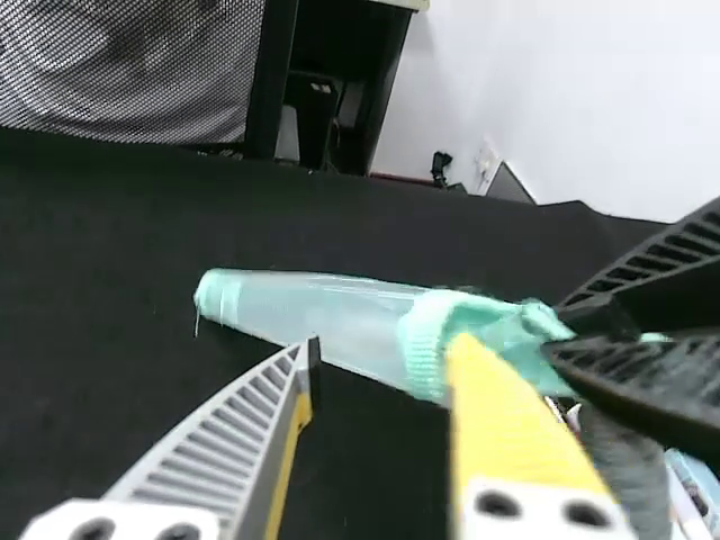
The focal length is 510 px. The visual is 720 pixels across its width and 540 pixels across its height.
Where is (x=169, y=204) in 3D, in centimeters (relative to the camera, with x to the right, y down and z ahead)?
(-12.3, -4.1, 35.4)

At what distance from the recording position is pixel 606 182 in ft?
3.500

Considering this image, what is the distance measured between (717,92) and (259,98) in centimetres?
76.3

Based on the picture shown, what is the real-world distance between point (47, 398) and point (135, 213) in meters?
0.141

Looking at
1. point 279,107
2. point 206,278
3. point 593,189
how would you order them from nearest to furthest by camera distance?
1. point 206,278
2. point 279,107
3. point 593,189

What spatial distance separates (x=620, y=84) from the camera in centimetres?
104.1

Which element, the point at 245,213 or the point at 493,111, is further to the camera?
the point at 493,111

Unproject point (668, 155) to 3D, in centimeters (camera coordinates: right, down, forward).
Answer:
(58.0, -19.4, 92.7)

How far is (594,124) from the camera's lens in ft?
3.622

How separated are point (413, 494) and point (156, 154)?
303 millimetres

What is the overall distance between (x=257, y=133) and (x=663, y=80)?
0.783 m

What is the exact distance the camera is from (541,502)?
7.1 cm

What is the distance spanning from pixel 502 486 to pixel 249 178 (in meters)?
0.352

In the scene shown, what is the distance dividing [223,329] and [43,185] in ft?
0.554

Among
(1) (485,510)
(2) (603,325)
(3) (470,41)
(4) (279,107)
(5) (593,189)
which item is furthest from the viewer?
(3) (470,41)

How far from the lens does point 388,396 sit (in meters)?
0.276

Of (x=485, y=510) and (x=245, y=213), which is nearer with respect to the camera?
(x=485, y=510)

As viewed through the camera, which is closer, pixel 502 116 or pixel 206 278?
pixel 206 278

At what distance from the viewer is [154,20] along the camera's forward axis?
1.616 ft

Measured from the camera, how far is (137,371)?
256 mm

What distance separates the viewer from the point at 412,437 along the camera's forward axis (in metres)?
0.262

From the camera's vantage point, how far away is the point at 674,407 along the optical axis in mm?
78

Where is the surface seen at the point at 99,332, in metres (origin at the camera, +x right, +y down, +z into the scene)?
(-0.129, 0.036, 0.268)
